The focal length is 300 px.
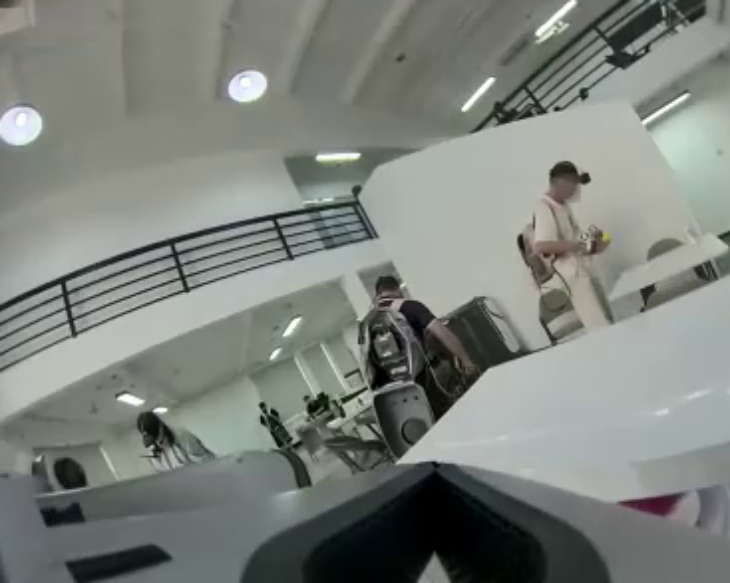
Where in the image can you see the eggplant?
[659,504]

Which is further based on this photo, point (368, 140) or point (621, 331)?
point (368, 140)

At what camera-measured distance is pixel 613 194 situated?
1.930 metres

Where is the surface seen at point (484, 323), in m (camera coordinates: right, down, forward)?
(1.236, 0.325, 2.952)

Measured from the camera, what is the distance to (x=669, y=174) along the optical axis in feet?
5.185

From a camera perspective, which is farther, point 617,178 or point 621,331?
point 617,178

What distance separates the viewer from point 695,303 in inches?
7.64

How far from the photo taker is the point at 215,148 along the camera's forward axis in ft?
12.889

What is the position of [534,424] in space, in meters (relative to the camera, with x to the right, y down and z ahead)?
(0.138, 0.113, 0.209)

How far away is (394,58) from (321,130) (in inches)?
65.68

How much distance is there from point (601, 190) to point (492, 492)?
2.888 metres

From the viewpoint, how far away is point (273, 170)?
13.749ft

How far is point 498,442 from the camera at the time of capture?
0.719 feet

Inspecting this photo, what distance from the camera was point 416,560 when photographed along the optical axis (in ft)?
0.261

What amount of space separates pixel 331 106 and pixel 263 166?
184.1 centimetres

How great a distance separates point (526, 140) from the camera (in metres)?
2.465

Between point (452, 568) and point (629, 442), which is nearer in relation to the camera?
point (452, 568)

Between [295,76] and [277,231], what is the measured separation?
256.0 cm
